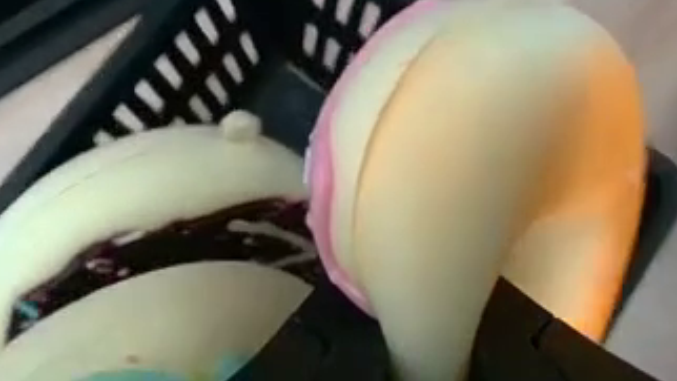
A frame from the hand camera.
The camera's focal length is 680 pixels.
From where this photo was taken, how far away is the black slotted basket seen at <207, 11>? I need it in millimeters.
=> 160
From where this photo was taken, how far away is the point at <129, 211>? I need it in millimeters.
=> 129
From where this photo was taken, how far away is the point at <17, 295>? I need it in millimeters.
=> 127
